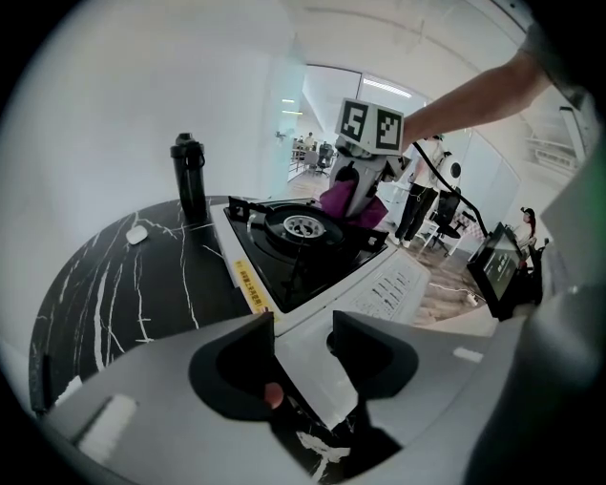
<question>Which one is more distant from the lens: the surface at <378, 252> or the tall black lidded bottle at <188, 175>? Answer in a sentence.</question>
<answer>When the surface at <378, 252> and the tall black lidded bottle at <188, 175> are compared by camera distance, the farther is the tall black lidded bottle at <188, 175>.</answer>
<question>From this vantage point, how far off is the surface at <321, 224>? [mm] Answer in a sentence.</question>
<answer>In this image, the depth of the surface at <321, 224> is roughly 241 mm.</answer>
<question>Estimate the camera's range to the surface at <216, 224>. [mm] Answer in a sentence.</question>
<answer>From where the picture was taken, the surface at <216, 224> is about 191 mm away.</answer>
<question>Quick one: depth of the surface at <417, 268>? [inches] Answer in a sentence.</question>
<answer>The camera is separated from the surface at <417, 268> by 7.1 in.</answer>
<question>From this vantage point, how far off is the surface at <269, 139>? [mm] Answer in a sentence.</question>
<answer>Looking through the camera, the surface at <269, 139> is about 1423 mm away.</answer>
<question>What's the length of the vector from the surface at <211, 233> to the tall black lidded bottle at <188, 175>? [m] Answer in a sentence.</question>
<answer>The surface at <211, 233> and the tall black lidded bottle at <188, 175> sit about 0.161 m from each other.</answer>
